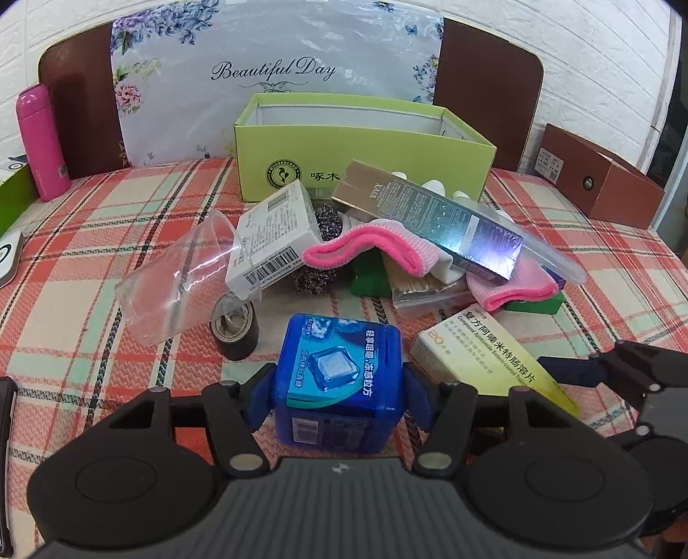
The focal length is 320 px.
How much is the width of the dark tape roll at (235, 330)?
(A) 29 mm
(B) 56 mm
A
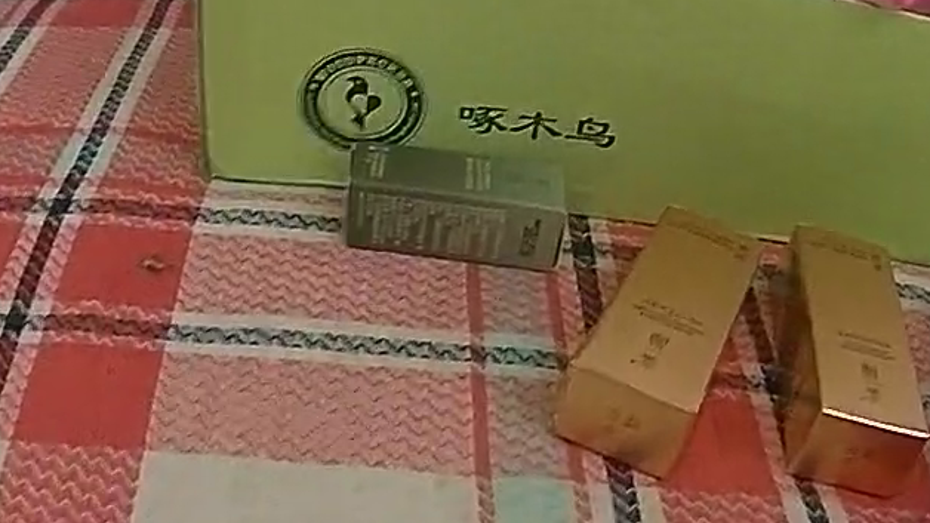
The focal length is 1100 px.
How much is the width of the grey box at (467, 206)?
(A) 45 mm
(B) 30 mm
B
